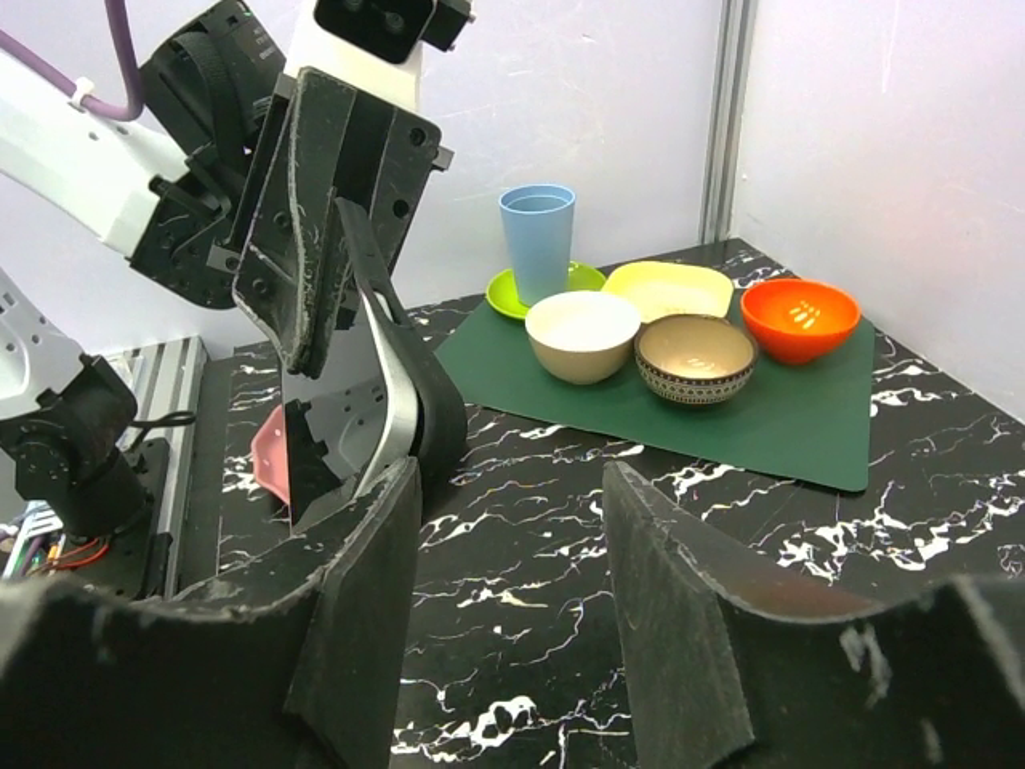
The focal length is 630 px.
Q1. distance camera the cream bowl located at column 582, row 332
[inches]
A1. approx. 26.2 inches

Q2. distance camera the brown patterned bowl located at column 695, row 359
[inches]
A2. approx. 24.3 inches

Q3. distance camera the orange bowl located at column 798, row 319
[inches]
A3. approx. 26.0 inches

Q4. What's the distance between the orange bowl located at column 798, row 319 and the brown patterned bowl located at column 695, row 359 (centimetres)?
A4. approx. 13.6 centimetres

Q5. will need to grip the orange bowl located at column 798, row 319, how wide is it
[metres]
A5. approx. 0.107 metres

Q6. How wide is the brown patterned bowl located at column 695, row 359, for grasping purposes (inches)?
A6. approx. 4.2 inches

